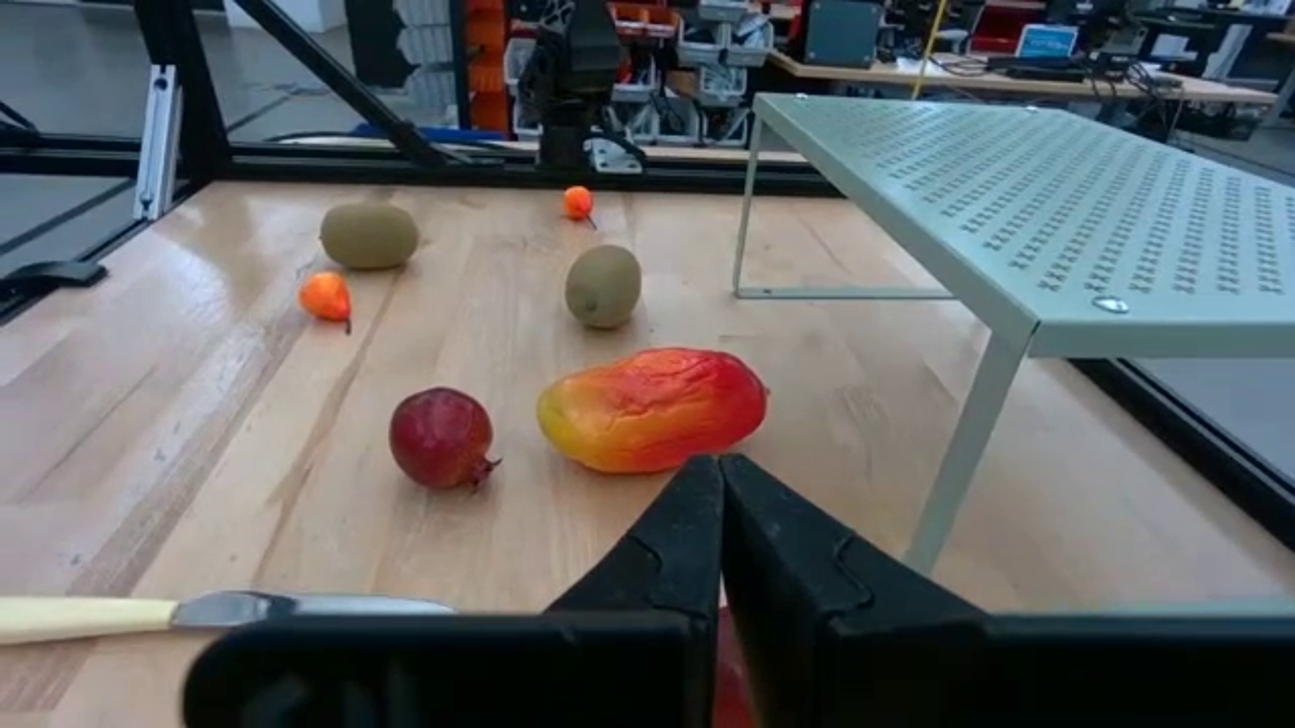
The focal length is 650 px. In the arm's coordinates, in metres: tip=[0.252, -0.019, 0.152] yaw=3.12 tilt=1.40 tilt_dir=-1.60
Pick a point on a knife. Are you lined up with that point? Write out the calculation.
Knife: pixel (37, 617)
Where the gripper would land if lowered vertically: below the picture
Offset right in the picture ≈ -0.236 m
Offset up in the picture ≈ 0.076 m
Picture right, in the arm's axes = (cos(yaw), sin(yaw)) = (cos(3.12), sin(3.12)) = (-1.000, 0.022)
Picture up, in the arm's axes = (-sin(yaw), cos(yaw)) = (-0.022, -1.000)
Move = offset right · picture right + offset up · picture up = -0.236 · (-1.000, 0.022) + 0.076 · (-0.022, -1.000) = (0.234, -0.081) m
New position = tip + move = (0.252, -0.019) + (0.234, -0.081) = (0.486, -0.100) m
Distance to move = √(0.234² + (-0.081)²) = 0.248 m
Lined up (within 0.02 m)? 0.248 ≥ 0.02, so no
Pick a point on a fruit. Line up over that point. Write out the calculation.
Fruit: pixel (650, 411)
Where the gripper would land if lowered vertically: below the picture
Offset right in the picture ≈ -0.006 m
Offset up in the picture ≈ 0.183 m
Picture right, in the arm's axes = (cos(yaw), sin(yaw)) = (cos(3.12), sin(3.12)) = (-1.000, 0.022)
Picture up, in the arm's axes = (-sin(yaw), cos(yaw)) = (-0.022, -1.000)
Move = offset right · picture right + offset up · picture up = -0.006 · (-1.000, 0.022) + 0.183 · (-0.022, -1.000) = (0.002, -0.183) m
New position = tip + move = (0.252, -0.019) + (0.002, -0.183) = (0.254, -0.202) m
Distance to move = √(0.002² + (-0.183)²) = 0.183 m
Lined up before the move (within 0.02 m)? 0.183 ≥ 0.02, so no
